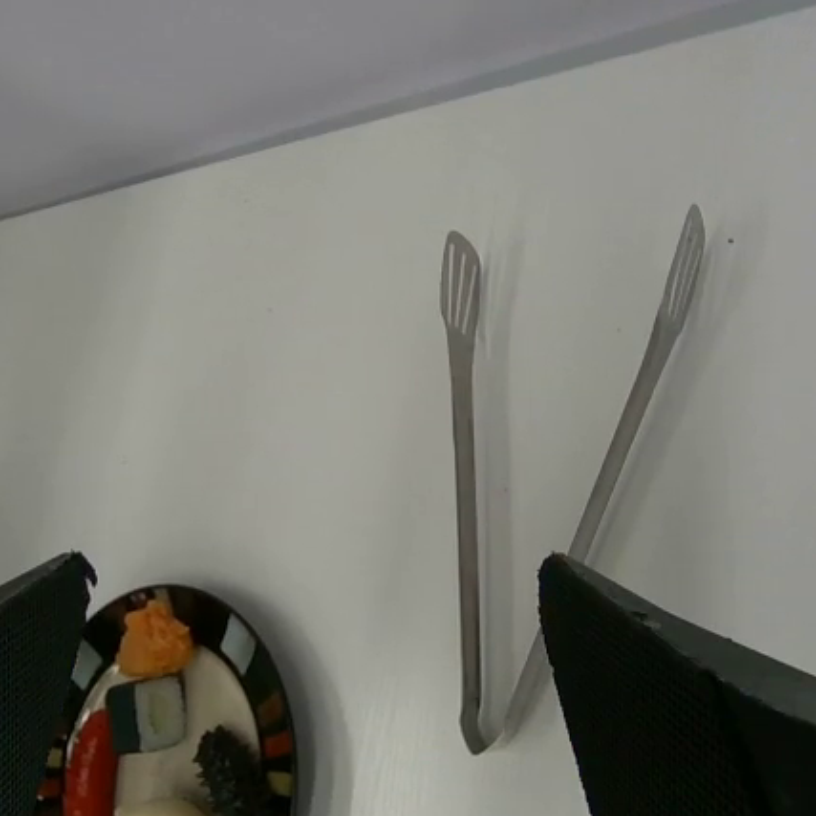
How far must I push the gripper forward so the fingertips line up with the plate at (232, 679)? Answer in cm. about 10.4 cm
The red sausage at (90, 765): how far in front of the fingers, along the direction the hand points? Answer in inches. about 2.9 in
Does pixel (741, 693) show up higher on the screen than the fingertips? no
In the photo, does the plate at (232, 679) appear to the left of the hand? yes
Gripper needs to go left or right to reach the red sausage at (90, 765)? left
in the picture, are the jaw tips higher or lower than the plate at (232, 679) higher
